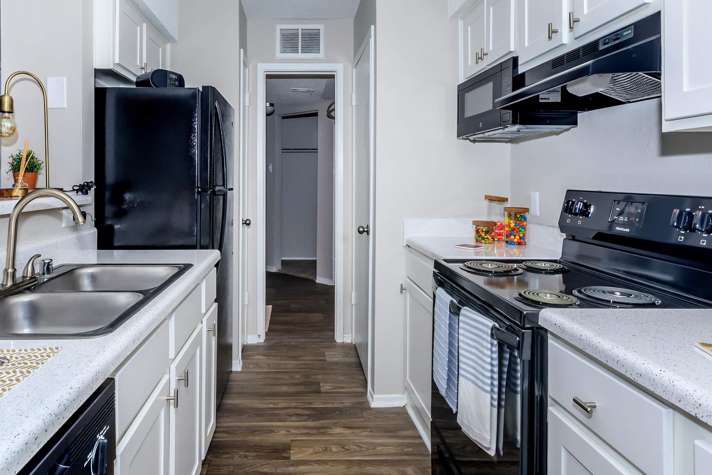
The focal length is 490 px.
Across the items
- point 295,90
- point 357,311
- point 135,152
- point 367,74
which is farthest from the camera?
point 295,90

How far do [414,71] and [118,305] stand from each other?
1959mm

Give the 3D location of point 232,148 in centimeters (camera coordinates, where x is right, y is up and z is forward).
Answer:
(-76, 55, 303)

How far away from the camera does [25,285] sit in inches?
56.6

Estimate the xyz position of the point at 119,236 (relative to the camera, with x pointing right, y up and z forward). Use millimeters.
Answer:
(-1147, 8, 2418)

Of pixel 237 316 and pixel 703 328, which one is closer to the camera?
pixel 703 328

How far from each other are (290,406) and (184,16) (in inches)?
101

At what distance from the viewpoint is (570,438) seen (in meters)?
1.05

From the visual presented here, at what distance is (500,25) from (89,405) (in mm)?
2087

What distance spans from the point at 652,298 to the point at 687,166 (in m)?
0.47

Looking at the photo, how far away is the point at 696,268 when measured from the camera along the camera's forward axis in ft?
4.31

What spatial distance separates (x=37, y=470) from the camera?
0.66 metres

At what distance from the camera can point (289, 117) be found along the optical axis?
7.27 metres

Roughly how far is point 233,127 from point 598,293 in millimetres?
2482

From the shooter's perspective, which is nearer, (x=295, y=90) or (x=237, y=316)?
(x=237, y=316)

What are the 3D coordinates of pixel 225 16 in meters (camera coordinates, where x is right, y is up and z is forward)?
(-0.86, 1.45, 3.23)

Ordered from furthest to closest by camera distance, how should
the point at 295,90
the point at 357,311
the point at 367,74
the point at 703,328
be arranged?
1. the point at 295,90
2. the point at 357,311
3. the point at 367,74
4. the point at 703,328

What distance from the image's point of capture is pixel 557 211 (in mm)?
2233

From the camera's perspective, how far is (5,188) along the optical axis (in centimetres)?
212

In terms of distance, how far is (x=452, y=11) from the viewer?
2.61m

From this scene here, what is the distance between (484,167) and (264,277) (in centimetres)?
191

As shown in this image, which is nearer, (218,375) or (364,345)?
(218,375)

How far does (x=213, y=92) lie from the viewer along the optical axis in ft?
8.09
